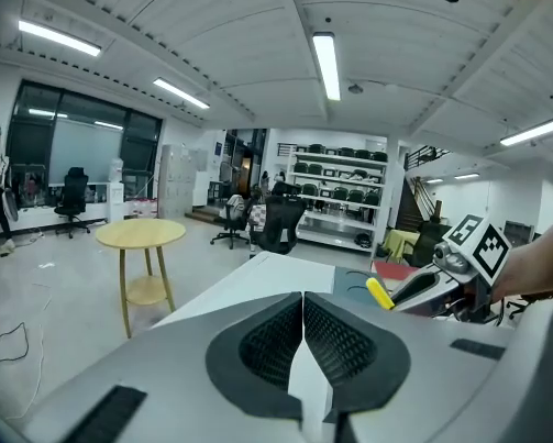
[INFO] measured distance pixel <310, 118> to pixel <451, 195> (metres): 5.69
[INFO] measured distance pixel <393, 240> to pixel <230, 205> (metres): 2.86
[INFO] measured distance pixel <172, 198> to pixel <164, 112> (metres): 2.23
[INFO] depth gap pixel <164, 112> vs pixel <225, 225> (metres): 0.50
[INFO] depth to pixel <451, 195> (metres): 3.97
